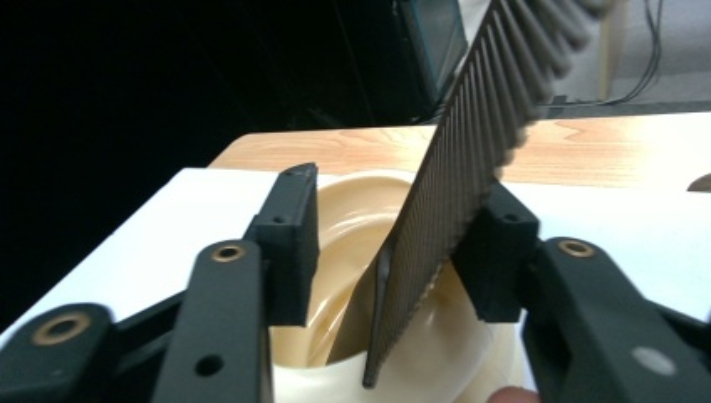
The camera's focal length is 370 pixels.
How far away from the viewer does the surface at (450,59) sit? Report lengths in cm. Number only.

172.7

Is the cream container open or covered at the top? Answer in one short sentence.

The cream container is open at the top.

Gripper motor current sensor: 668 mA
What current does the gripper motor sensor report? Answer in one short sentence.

The gripper motor current is 668 mA.

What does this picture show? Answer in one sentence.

A dark two-fingered gripper is positioned around a ridged, comb-like grey object over a cream container on a white surface, with a wooden edge behind it.

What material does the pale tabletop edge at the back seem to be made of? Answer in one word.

Wood

